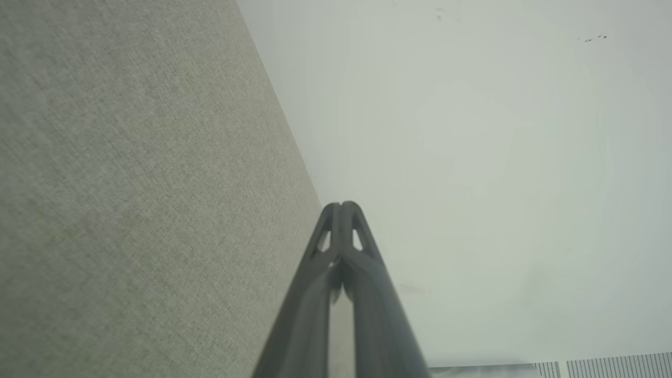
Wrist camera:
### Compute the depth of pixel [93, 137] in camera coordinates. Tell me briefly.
In this image, the depth of pixel [93, 137] is roughly 153 mm.

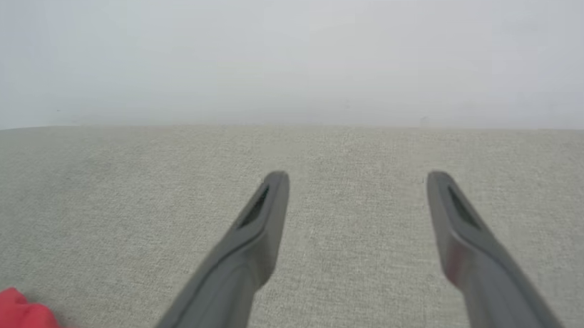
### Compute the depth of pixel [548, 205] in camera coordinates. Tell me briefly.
In this image, the depth of pixel [548, 205] is roughly 260 mm.

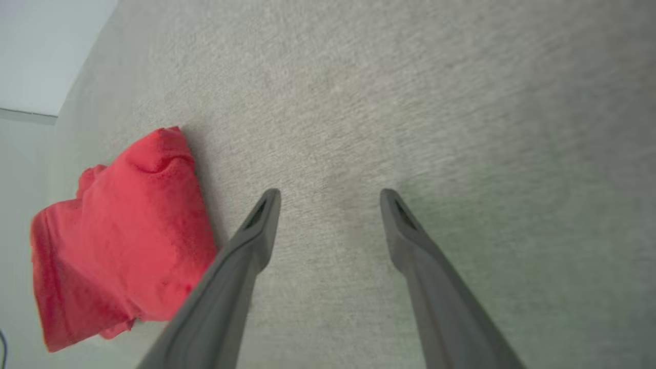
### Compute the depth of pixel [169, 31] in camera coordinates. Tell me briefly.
In this image, the depth of pixel [169, 31] is roughly 212 mm.

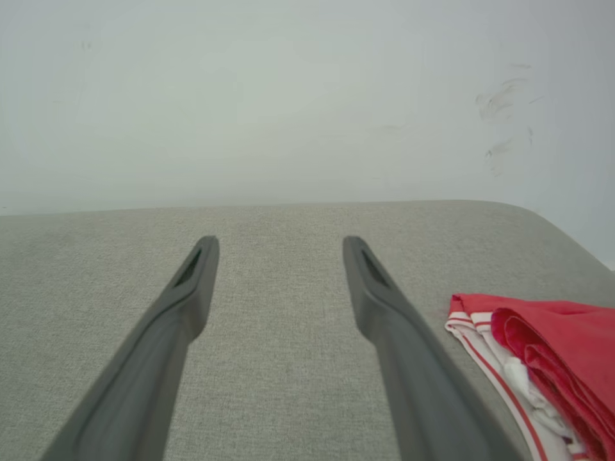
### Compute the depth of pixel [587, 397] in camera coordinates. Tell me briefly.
In this image, the depth of pixel [587, 397] is roughly 180 mm.

